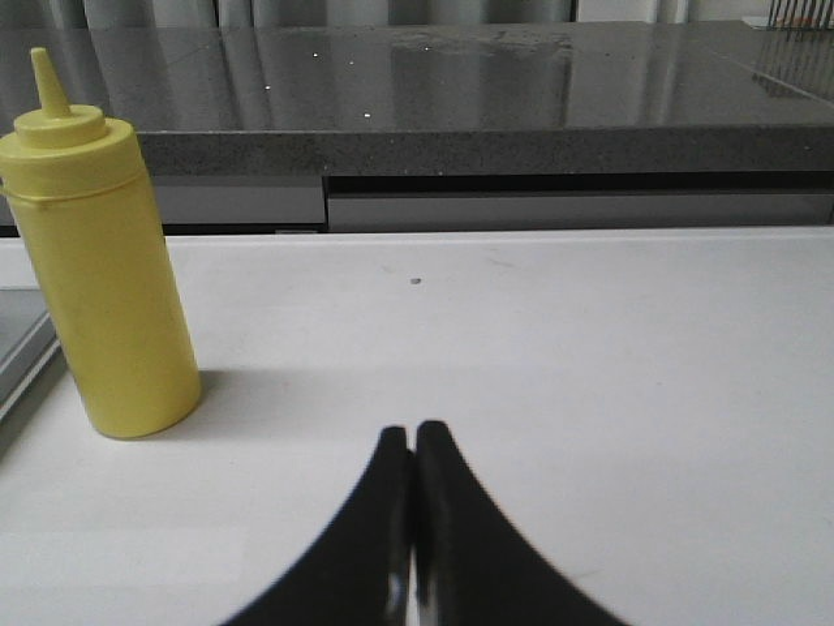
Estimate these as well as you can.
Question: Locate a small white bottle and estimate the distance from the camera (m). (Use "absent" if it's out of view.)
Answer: absent

Question: Check whether the camera can see a bottle. (yes/no)
Answer: yes

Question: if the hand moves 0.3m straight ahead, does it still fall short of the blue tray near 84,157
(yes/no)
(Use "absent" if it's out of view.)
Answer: absent

